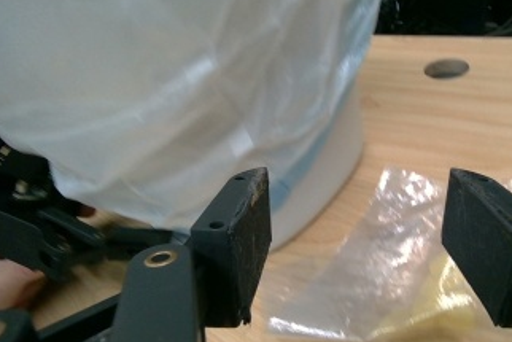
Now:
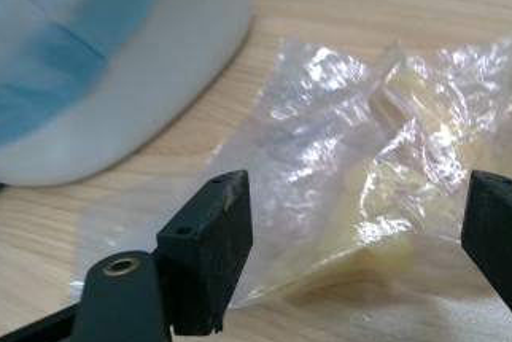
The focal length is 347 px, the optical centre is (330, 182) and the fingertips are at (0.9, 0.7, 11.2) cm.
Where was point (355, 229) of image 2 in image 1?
[436, 300]
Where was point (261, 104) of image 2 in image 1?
[371, 210]
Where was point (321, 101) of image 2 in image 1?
[413, 210]
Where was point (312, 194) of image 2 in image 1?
[407, 276]
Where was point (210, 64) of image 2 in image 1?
[339, 183]
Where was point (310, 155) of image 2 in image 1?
[406, 248]
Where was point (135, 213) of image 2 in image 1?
[295, 281]
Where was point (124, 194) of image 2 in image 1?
[286, 267]
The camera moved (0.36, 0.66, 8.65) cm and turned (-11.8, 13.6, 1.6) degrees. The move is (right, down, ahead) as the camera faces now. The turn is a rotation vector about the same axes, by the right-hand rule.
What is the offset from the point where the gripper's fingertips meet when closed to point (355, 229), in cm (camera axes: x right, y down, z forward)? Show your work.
Same point in image 1: (436, 300)
Lens distortion: small, but the shift is too small to rely on once the turn is undone
Estimated depth ~ 11.4 cm
Right of the camera = (x - centre x) * depth / focal length = (355 - 330) * 11.4 / 347 = 0.8 cm
Down from the camera = (y - centre y) * depth / focal length = (229 - 182) * 11.4 / 347 = 1.5 cm
From the fingertips = (right, down, depth) - fingertips = (0.8, 1.5, 11.4) - (0.9, 0.7, 11.2) = (-0.1, 0.8, 0.2) cm
Is that point where the fingertips would close? yes
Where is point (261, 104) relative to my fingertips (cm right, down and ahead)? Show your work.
Same point in image 1: (371, 210)
Lens distortion: small
Corrected for the turn = (371, 210) rotated by (11.8, -13.6, -1.6) degrees = (288, 138)
Parallax in y = 138 - 104 = 34 px
Pixels from centre = 138 - 182 = -44 px
Depth = (focal length * move down - pixels from centre * move ahead) / parallax = (347 * 0.66 - (-44) * 8.65) / 34 = (229.02 - (-380.6)) / 34 = 609.62 / 34 = 17.9 cm
Right of the camera = (x - centre x) * depth / focal length = (261 - 330) * 17.9 / 347 = -3.6 cm
Down from the camera = (y - centre y) * depth / focal length = (104 - 182) * 17.9 / 347 = -4.0 cm
From the fingertips = (right, down, depth) - fingertips = (-3.6, -4.0, 17.9) - (0.9, 0.7, 11.2) = (-4.5, -4.7, 6.7) cm
Is that point where the fingertips would close? no
